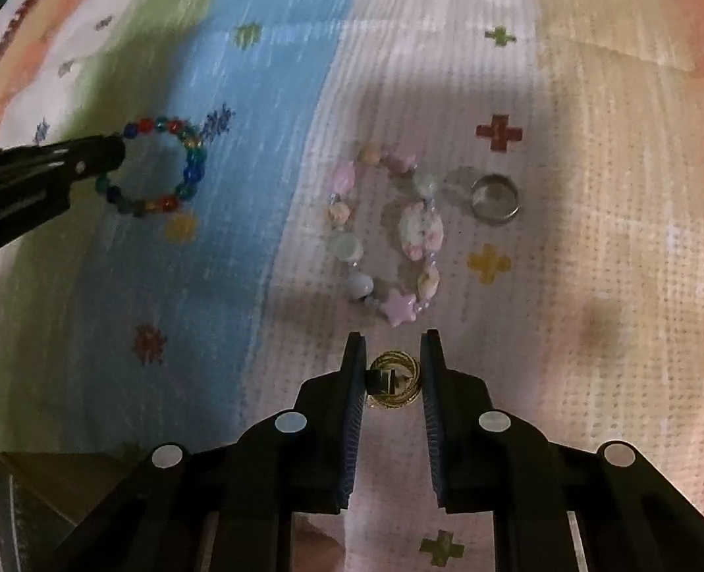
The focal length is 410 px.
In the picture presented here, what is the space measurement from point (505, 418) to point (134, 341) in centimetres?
16.9

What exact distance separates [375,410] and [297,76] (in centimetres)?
16.1

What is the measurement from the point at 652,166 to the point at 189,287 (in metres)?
0.215

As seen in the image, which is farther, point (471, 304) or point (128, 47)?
point (128, 47)

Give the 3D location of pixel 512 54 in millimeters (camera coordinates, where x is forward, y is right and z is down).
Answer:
(160, 75, -111)

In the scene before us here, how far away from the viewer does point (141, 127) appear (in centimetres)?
18.5

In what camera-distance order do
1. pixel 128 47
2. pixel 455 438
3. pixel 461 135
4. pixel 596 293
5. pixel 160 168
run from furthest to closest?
1. pixel 128 47
2. pixel 160 168
3. pixel 461 135
4. pixel 596 293
5. pixel 455 438

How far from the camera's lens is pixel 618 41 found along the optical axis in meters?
0.148

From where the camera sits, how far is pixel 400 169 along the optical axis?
0.529ft

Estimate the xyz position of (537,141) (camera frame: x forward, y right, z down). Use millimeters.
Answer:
(150, 77, -60)

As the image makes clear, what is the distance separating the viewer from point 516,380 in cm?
13.4

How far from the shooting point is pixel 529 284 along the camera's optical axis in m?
0.140

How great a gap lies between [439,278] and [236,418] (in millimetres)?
100

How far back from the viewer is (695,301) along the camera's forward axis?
0.123 m

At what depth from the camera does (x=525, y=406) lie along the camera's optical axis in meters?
0.131

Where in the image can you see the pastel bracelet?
(388, 241)

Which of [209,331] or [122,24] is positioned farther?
[122,24]

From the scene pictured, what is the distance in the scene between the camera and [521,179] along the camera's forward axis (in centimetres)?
14.9

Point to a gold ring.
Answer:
(393,380)
